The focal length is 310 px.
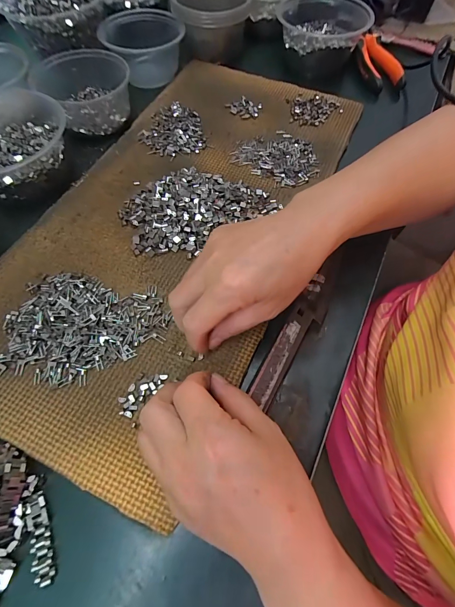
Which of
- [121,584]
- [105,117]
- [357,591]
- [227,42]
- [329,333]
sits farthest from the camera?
[227,42]

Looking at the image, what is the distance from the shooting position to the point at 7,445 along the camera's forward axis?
0.775 ft

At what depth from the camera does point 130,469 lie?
8.96 inches

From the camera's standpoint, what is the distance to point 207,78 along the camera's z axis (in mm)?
436

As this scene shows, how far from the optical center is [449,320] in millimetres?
198

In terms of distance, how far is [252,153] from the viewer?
36.8 centimetres

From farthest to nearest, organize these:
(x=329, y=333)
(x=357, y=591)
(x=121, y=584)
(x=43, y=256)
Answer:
(x=43, y=256) → (x=329, y=333) → (x=121, y=584) → (x=357, y=591)

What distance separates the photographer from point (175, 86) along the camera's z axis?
42.5 centimetres

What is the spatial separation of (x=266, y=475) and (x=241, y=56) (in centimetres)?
56.3

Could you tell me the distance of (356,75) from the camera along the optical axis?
1.428 feet

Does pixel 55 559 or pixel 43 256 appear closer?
pixel 55 559

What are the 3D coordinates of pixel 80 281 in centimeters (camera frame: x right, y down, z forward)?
(-13.6, -2.1, 29.0)

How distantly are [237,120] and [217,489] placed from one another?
41.1 centimetres

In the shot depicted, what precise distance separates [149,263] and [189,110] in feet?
0.765

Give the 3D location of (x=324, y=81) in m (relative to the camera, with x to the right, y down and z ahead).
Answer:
(0.147, -0.336, 0.448)

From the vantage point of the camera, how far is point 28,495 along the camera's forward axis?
0.222 metres

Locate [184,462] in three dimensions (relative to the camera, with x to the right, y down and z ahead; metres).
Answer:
(-0.024, 0.089, 0.179)

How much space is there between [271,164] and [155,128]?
0.524ft

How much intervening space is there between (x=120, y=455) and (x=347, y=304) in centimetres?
23.1

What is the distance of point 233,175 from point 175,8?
0.264 meters

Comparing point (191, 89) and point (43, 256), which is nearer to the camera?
point (43, 256)

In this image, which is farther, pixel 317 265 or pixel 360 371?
pixel 360 371

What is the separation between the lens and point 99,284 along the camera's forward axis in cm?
29.4
